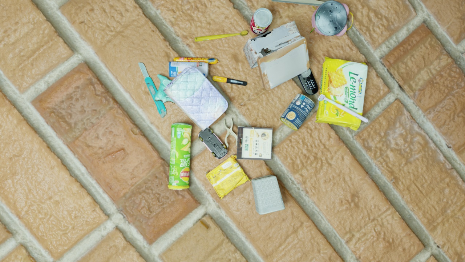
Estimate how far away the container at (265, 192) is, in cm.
113.8
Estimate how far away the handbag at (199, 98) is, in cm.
111.3
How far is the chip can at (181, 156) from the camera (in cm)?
112.2
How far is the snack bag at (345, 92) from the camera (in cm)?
117.9
